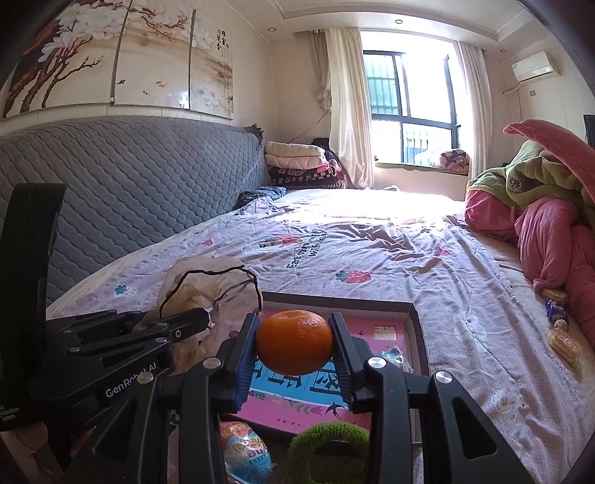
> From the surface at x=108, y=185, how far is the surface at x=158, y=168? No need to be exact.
Straight line: 0.27 m.
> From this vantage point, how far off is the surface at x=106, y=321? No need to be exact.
About 0.12 m.
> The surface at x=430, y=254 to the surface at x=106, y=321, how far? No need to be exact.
About 0.63 m.
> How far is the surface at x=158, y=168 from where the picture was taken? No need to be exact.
I'd estimate 0.80 m.
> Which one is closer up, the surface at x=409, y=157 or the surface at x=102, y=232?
It looks like the surface at x=102, y=232 is nearer.
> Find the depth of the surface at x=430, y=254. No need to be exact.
Around 0.52 m.
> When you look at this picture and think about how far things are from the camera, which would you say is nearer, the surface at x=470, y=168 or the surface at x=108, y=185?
The surface at x=108, y=185 is nearer.
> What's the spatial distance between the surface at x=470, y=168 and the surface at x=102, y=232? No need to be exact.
3.35 m
